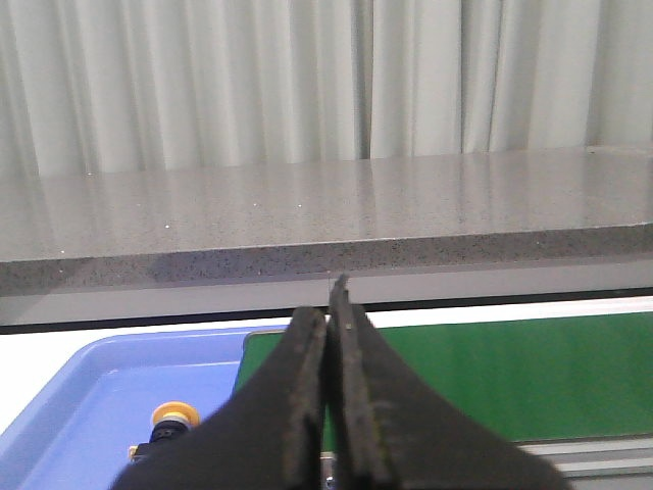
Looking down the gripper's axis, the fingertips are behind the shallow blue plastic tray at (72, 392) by 28 cm.
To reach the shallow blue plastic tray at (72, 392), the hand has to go left.
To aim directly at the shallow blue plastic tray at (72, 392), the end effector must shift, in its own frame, down.
